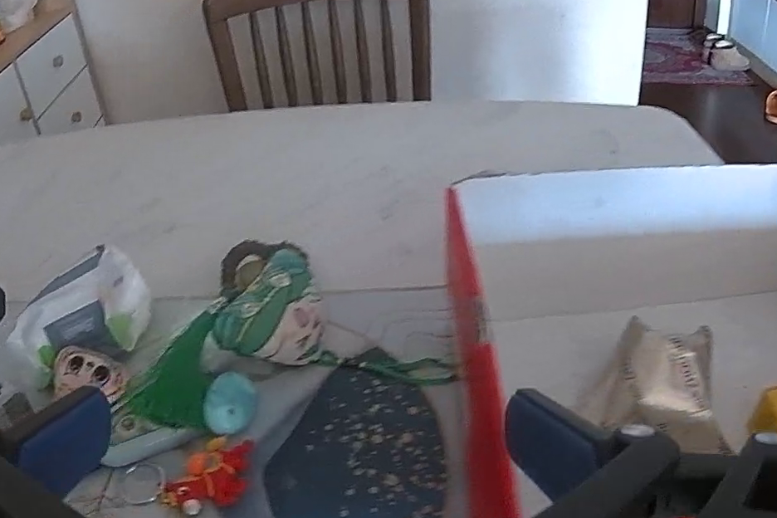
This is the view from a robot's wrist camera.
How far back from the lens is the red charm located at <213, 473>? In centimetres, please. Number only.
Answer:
32.0
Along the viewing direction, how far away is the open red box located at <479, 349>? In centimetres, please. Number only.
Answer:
26.4
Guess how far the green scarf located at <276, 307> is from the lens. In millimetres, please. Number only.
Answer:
373
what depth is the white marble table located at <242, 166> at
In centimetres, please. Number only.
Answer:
60.4
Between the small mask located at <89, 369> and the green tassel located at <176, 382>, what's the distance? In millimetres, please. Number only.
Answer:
60
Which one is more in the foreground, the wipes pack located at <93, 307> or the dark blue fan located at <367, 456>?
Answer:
dark blue fan
